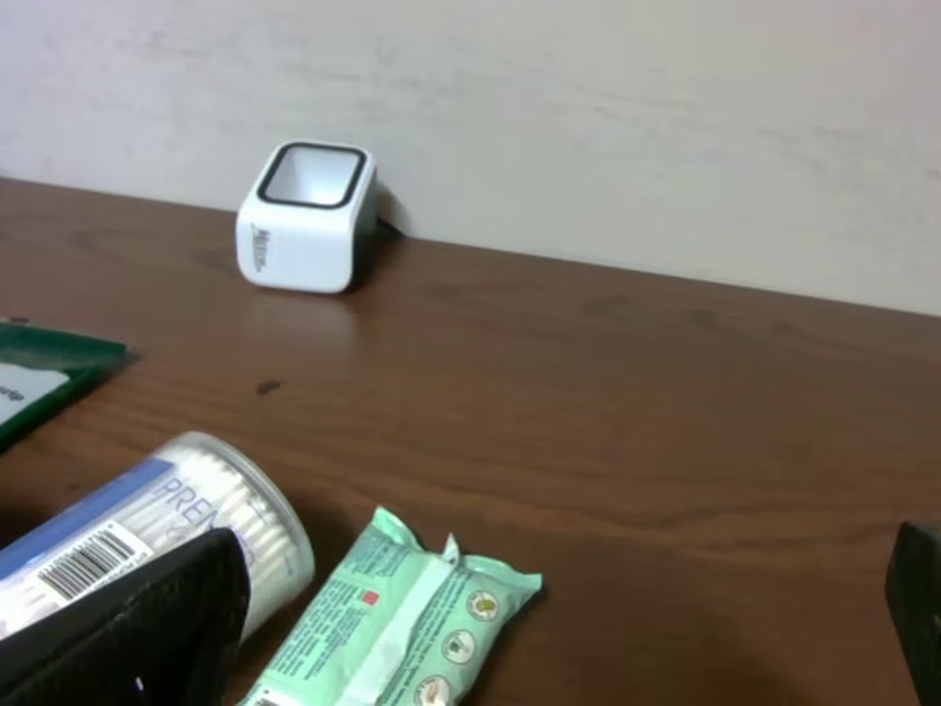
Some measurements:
- the green packet seen at <387, 646> lateral position vs fingertips: 0.062 m left
- Image vertical correction to aim the jaws at the green packet seen at <387, 646>: down
- axial distance tip to the green packet seen at <387, 646>: 0.092 m
